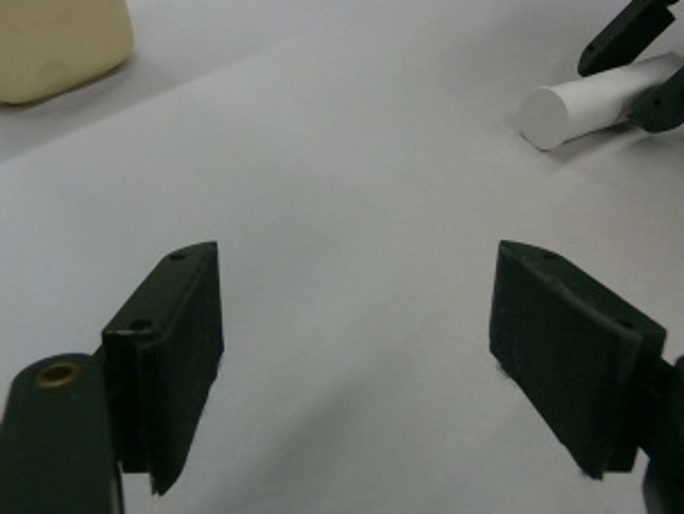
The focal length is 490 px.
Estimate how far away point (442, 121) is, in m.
0.23
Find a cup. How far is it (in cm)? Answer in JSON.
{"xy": [12, 28], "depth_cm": 20.7}
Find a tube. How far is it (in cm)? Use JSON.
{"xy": [585, 100], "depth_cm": 20.8}
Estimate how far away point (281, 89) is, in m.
0.25
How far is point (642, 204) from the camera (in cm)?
20.0
